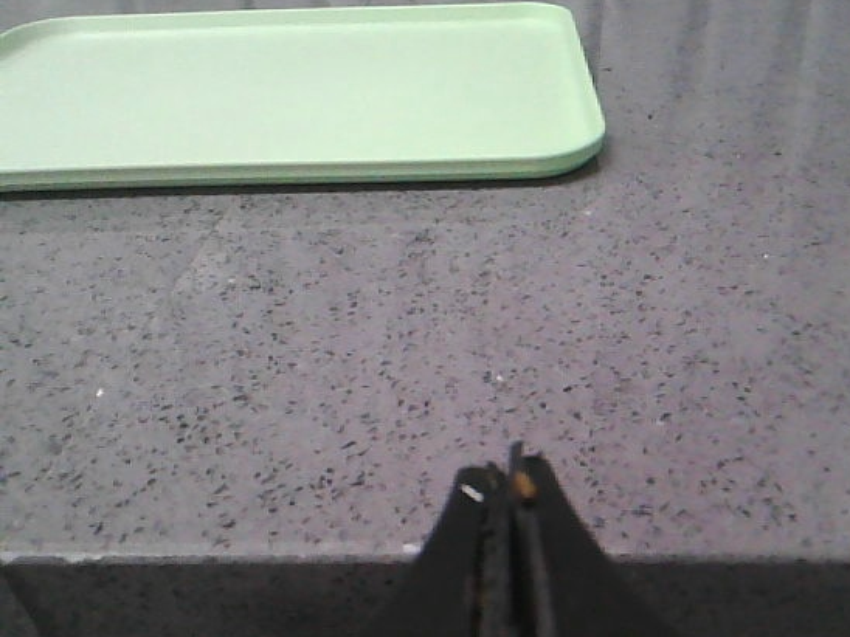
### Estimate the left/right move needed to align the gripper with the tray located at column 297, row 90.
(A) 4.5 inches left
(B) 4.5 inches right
(A) 4.5 inches left

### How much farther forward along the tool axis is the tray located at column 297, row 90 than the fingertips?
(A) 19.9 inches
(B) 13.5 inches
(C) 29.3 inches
(B) 13.5 inches

